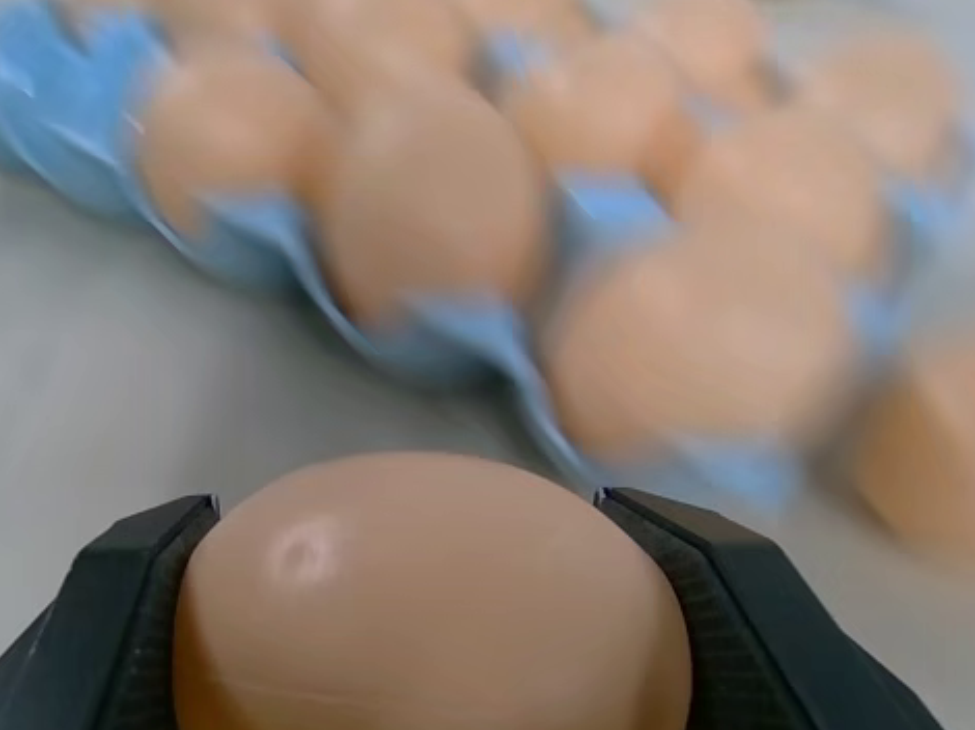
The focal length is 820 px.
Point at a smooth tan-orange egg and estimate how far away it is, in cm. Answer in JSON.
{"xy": [432, 681], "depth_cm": 6.7}
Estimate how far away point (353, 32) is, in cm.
17.9
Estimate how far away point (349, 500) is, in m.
0.078
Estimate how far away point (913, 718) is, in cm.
6.1
